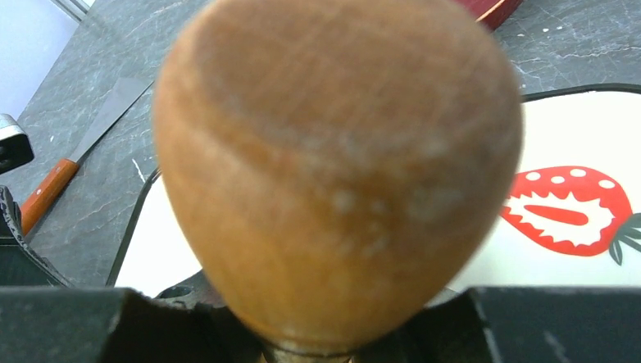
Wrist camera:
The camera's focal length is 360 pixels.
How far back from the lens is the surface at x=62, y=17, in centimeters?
about 67.5 cm
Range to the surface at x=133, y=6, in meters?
about 0.562 m
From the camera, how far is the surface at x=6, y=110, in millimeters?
about 589 mm
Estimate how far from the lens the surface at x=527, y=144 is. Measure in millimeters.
about 192 mm
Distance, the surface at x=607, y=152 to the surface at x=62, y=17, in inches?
about 34.2 in
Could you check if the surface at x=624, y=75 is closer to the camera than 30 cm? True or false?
true
